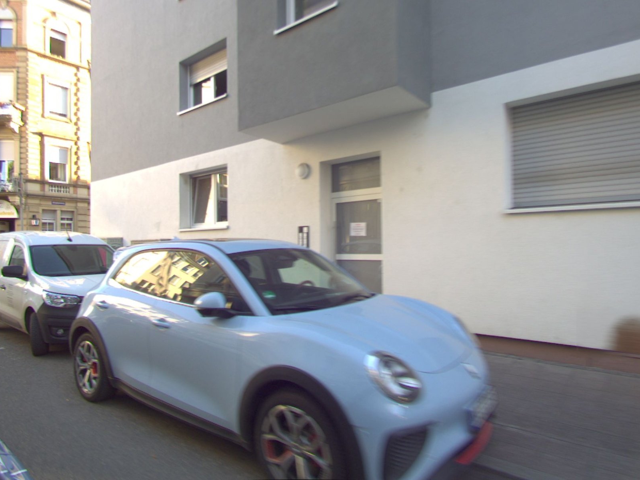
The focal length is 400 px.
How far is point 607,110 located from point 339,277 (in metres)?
3.69

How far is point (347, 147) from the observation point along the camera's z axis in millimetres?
6403

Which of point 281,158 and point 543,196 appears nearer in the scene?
point 543,196

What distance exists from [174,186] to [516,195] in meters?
7.35

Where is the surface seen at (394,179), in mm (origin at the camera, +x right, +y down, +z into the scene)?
(1081, -863, 5894)

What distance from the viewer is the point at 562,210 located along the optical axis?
4.65 meters

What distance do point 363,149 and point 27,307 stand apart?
17.4 ft

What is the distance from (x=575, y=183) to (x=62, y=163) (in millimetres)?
27028

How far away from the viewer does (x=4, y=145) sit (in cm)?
2236

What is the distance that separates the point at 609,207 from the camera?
4396 millimetres

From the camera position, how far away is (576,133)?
480 centimetres

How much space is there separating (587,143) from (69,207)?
1052 inches

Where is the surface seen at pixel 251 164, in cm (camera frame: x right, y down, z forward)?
(-135, -144, 778)

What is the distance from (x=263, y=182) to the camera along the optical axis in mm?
7567

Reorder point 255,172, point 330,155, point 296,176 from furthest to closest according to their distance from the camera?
point 255,172 → point 296,176 → point 330,155

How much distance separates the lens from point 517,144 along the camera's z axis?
17.0 ft

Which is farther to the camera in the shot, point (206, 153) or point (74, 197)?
point (74, 197)

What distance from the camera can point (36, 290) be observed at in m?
5.36

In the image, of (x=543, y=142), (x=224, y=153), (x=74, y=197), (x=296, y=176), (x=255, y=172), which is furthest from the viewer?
(x=74, y=197)

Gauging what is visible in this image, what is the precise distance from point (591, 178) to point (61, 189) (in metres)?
26.7

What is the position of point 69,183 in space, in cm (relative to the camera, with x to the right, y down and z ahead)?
(-1549, -337, 2394)

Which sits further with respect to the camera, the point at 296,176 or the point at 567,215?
the point at 296,176

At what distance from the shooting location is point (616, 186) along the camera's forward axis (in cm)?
457
